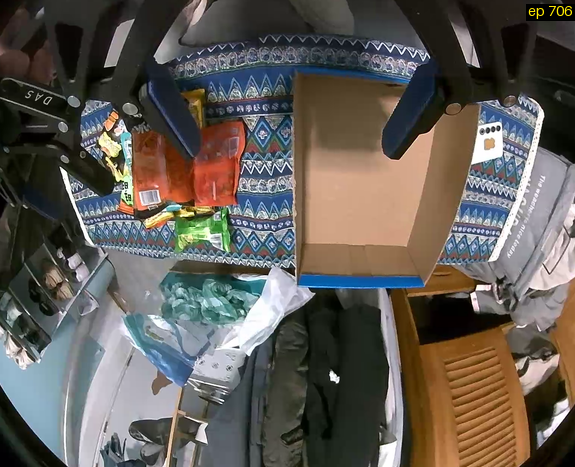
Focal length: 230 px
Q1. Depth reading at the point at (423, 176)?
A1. Roughly 13 in.

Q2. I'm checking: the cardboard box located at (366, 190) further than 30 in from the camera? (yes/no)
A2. No.

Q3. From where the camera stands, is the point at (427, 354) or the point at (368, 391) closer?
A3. Should be the point at (368, 391).

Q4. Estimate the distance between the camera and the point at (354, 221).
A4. Roughly 16 in from the viewpoint.

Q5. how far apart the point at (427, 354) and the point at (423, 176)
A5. The distance is about 21 in.

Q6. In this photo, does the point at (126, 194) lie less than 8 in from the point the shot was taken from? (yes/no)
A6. No.

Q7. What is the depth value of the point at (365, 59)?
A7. I'd estimate 9 in.

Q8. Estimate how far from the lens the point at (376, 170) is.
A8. The camera is 14 in from the point at (376, 170).

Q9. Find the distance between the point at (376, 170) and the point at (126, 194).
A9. It's about 18 in.

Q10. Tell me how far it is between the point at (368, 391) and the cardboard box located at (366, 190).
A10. About 18 in apart.

